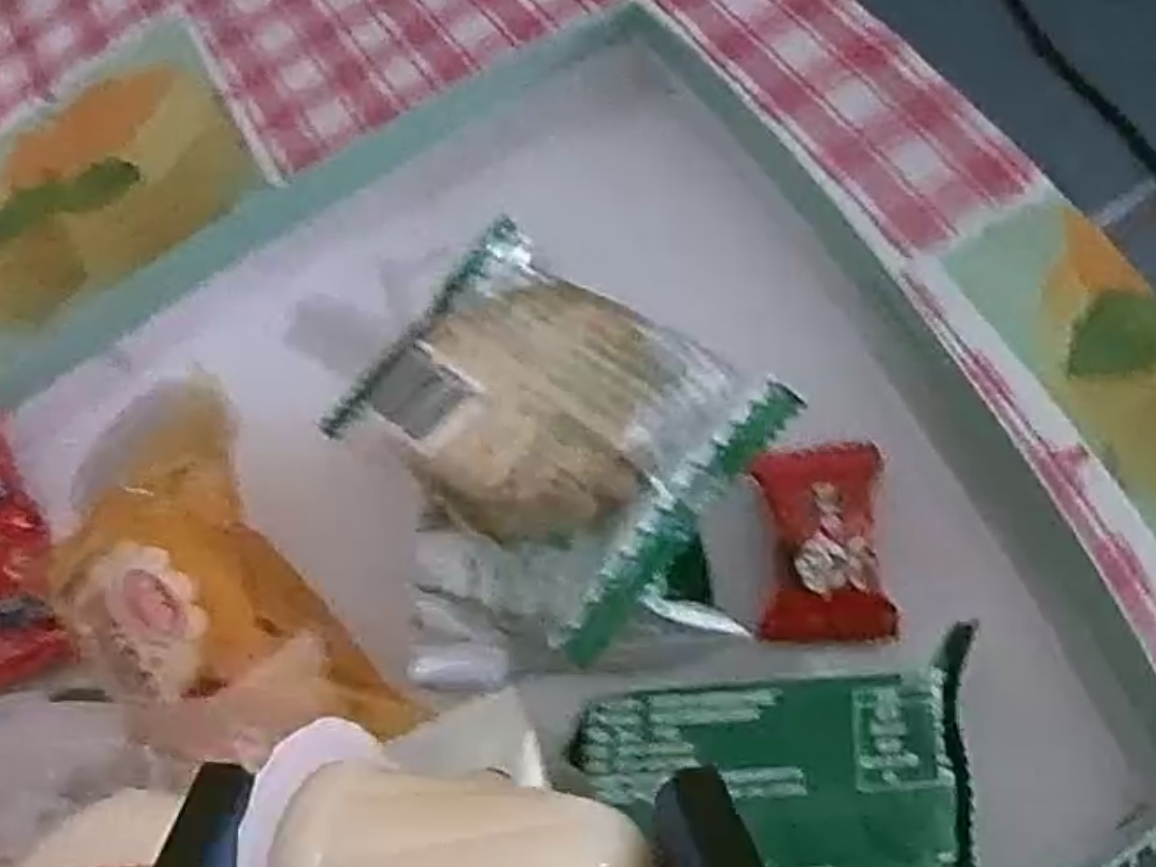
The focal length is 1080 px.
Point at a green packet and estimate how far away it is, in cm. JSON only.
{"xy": [568, 431], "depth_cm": 19.7}
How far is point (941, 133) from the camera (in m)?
0.248
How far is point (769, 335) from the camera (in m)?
0.242
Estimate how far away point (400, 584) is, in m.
0.253
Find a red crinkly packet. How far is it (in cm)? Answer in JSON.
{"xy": [822, 494], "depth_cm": 21.4}
